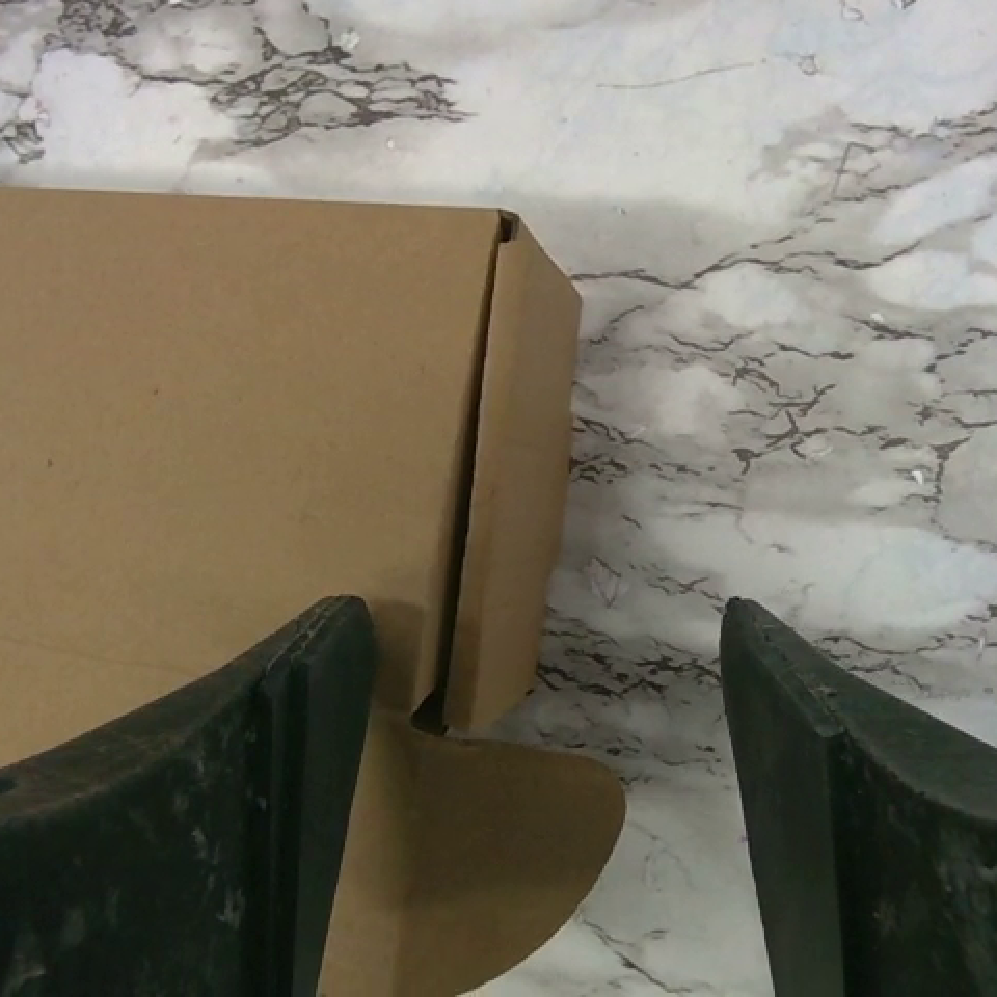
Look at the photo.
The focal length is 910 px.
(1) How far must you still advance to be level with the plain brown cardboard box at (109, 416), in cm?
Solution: 4.3 centimetres.
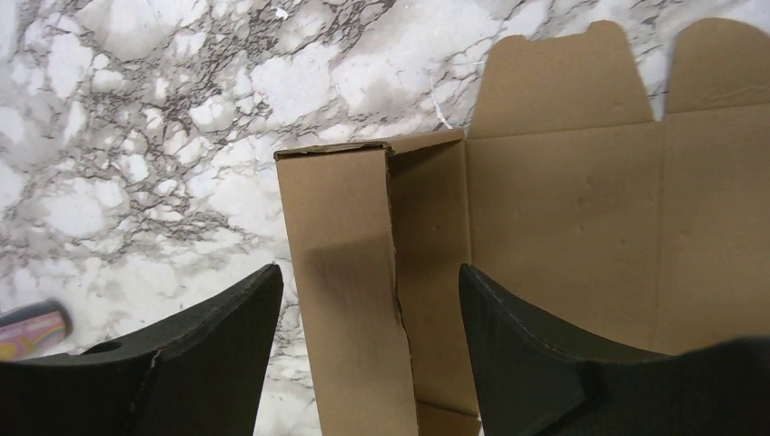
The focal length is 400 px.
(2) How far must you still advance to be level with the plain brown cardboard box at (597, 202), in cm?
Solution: 5.3 centimetres.
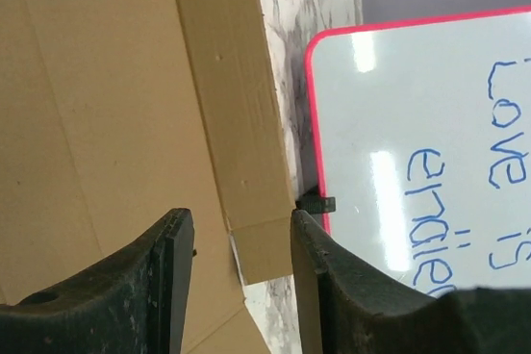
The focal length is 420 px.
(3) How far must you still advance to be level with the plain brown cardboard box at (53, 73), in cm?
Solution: 7.9 centimetres.
